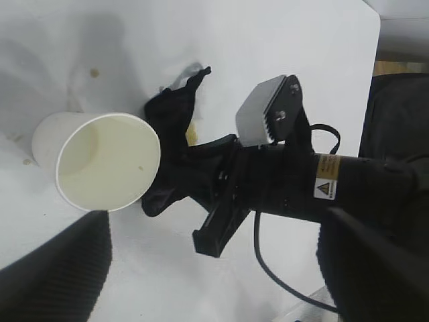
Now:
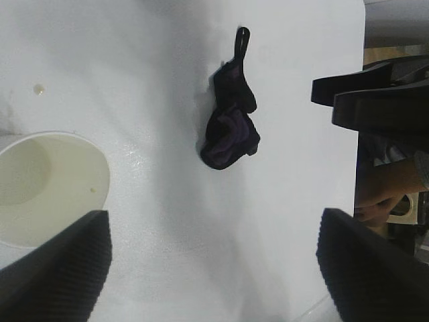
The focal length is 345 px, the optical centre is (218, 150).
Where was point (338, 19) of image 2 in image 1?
[354, 31]
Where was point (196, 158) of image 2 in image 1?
hidden
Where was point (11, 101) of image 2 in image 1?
[71, 82]
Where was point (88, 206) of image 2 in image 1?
[138, 184]
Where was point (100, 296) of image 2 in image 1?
[124, 267]
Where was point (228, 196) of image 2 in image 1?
hidden
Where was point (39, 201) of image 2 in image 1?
[88, 174]
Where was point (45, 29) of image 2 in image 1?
[105, 19]
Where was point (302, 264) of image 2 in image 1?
[298, 259]
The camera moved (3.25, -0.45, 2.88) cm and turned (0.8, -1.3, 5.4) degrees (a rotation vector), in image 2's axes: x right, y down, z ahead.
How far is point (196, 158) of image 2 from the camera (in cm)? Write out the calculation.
Match in image 1: hidden, so can't triangulate
Depth by eye: about 37.8 cm
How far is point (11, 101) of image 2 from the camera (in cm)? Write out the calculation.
Match in image 1: (71, 82)
Lens distortion: small
Corrected for the turn = (71, 82) rotated by (-0.8, 1.3, -5.4) degrees = (75, 101)
Disparity in x = 75 - 11 = 64 px
Pixels from centre = 75 - 218 = -143 px
Depth = (focal length * move right - pixels from centre * move ahead) / disparity = (345 * 3.25 - (-143) * 2.88) / 64 = (1121.25 - (-411.84)) / 64 = 1533.09 / 64 = 24.0 cm
